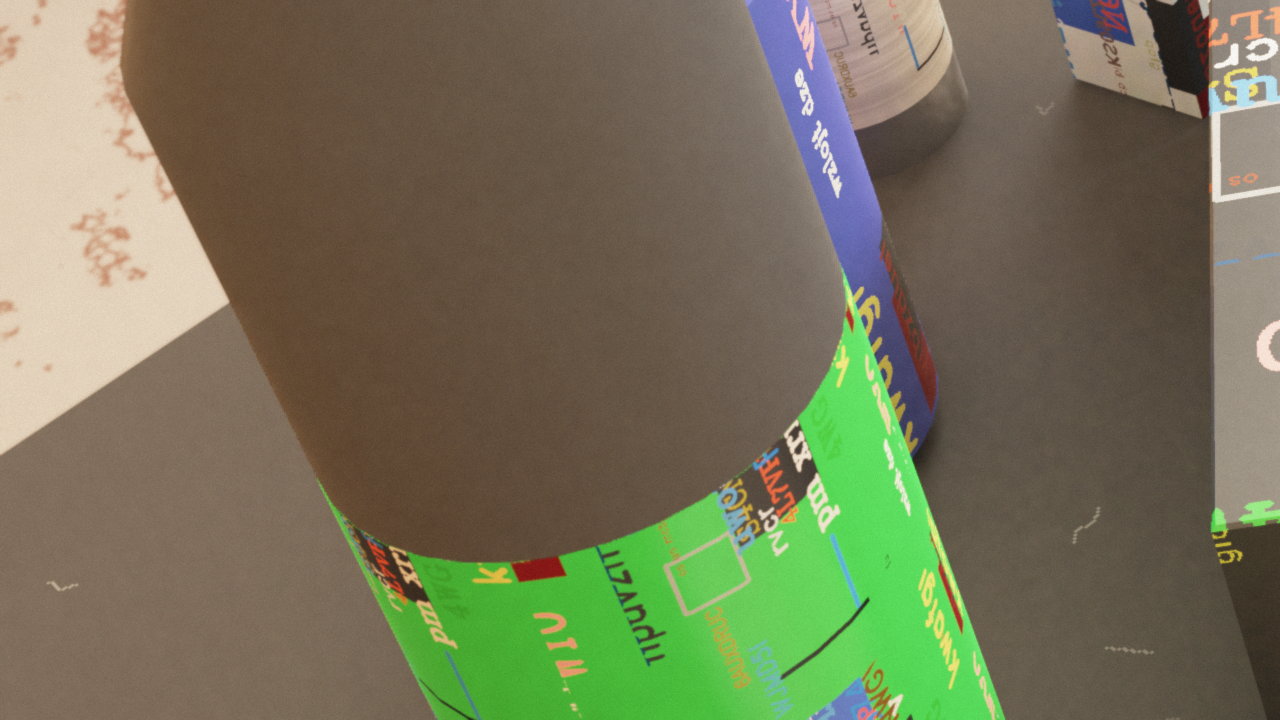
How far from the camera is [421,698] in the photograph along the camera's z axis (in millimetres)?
778

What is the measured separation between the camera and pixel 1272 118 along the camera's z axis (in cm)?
71.2

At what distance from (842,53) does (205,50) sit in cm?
33.6

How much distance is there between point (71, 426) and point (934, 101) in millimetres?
214

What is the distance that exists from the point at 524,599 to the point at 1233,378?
15.8cm

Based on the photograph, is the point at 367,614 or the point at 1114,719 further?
the point at 367,614

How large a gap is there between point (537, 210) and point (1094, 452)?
275 millimetres

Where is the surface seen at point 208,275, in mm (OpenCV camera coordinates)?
(-240, -47, 2117)

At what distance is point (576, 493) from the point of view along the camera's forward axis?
55.1cm

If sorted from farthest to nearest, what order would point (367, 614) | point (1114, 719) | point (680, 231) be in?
point (367, 614)
point (1114, 719)
point (680, 231)

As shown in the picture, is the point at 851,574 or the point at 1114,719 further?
the point at 1114,719

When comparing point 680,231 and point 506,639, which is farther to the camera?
point 506,639

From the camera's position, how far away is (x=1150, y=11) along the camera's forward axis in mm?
826

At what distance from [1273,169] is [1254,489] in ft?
0.28

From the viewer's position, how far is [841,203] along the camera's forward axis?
0.74 metres

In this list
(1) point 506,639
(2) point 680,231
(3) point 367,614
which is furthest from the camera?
(3) point 367,614

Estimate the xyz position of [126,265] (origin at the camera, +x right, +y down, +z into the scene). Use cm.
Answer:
(-29.0, -5.3, 214.9)

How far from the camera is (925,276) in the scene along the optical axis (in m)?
0.83

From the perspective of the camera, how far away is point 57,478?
0.87 metres

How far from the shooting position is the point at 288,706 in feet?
2.59

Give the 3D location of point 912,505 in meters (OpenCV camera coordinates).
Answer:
(0.043, 0.023, 0.604)

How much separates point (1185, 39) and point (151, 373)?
0.25 m

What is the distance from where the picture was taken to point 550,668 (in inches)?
22.67
